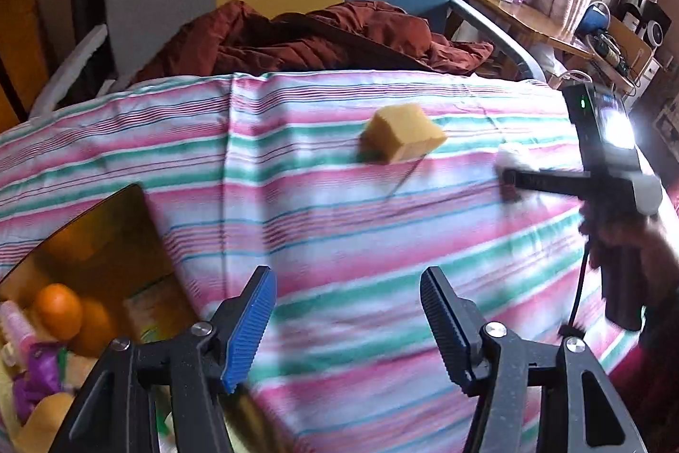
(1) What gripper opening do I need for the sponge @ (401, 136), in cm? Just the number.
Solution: 7
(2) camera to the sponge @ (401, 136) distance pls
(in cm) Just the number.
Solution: 28
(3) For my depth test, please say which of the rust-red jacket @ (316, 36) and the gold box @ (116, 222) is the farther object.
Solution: rust-red jacket
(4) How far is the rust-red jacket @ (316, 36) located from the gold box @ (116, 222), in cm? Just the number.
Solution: 42
